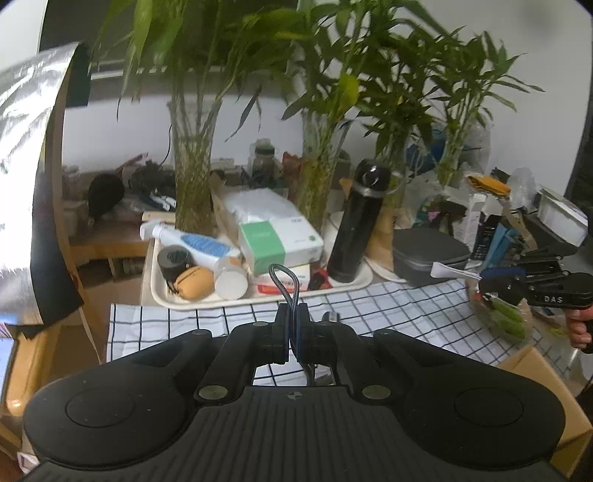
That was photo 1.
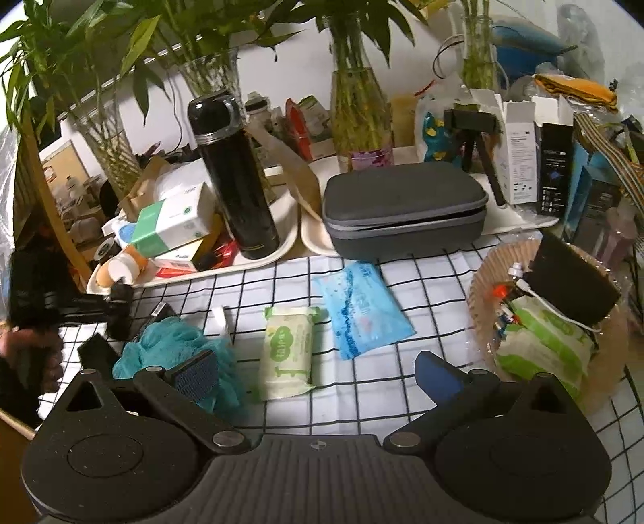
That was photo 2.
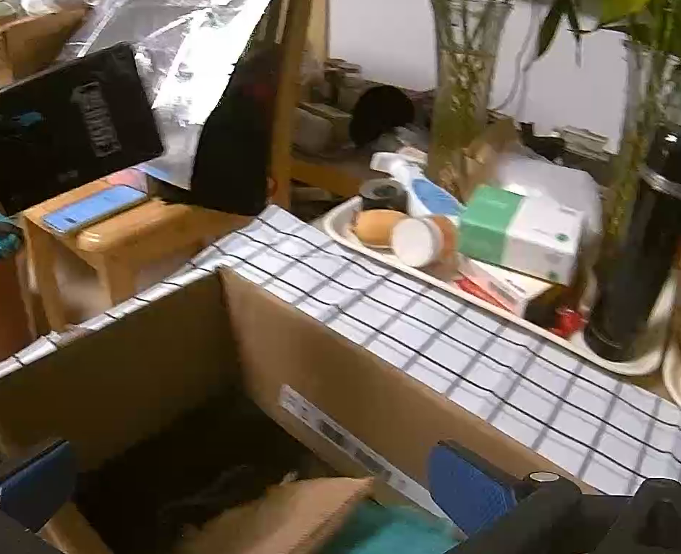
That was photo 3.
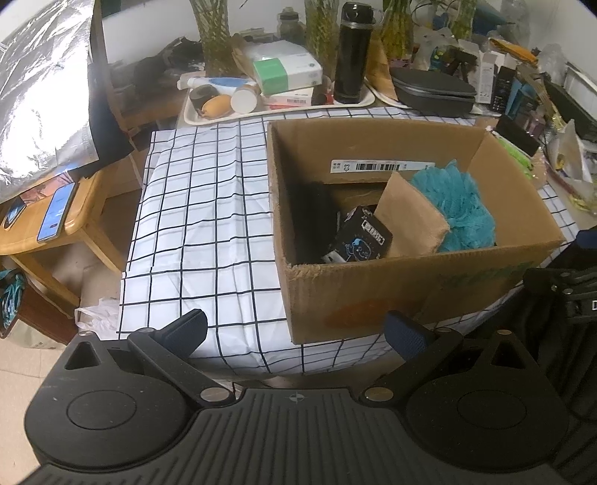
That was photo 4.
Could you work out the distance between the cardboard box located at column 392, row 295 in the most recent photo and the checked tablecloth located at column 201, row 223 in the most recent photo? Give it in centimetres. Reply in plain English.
The actual distance between the cardboard box located at column 392, row 295 in the most recent photo and the checked tablecloth located at column 201, row 223 in the most recent photo is close to 29.0 cm.
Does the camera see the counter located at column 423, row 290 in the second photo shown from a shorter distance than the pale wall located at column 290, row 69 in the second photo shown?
Yes
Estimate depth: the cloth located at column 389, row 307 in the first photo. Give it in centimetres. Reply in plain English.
The cloth located at column 389, row 307 in the first photo lies at roughly 49.6 cm from the camera.
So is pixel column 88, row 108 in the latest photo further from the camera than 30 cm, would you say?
Yes
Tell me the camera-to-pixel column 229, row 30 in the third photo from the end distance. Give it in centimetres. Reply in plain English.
Pixel column 229, row 30 in the third photo from the end sits 29.1 cm from the camera.
